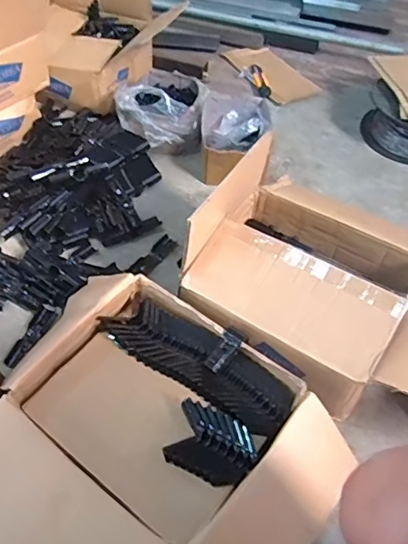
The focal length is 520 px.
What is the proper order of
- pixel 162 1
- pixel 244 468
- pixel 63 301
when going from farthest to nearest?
pixel 162 1
pixel 63 301
pixel 244 468

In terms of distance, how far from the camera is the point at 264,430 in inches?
29.25

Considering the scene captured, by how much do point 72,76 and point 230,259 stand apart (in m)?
0.68

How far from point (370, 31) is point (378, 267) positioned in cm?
94.8

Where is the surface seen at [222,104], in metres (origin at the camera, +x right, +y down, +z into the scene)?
(0.040, -0.397, 1.243)

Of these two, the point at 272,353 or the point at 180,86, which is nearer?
the point at 272,353

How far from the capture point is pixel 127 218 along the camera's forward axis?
1072 mm

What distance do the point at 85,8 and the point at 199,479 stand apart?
1.23 meters

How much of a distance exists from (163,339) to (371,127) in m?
0.79

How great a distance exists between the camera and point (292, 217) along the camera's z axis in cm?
99.5

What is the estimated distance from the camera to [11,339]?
90.2 cm

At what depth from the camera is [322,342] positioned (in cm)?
77.8

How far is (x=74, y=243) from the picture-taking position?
1030 mm

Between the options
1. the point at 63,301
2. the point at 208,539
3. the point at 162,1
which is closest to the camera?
the point at 208,539

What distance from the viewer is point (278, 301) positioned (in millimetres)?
810

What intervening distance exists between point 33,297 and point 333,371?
21.00 inches

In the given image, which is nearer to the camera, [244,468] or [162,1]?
[244,468]

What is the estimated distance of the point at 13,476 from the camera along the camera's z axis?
64.2 centimetres

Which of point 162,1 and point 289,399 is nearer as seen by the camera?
point 289,399

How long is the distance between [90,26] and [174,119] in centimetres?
39.5

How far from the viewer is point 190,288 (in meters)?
0.83

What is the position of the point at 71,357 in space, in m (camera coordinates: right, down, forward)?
(-0.208, 0.134, 0.806)

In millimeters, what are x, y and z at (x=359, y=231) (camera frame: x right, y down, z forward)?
(262, -71, 939)
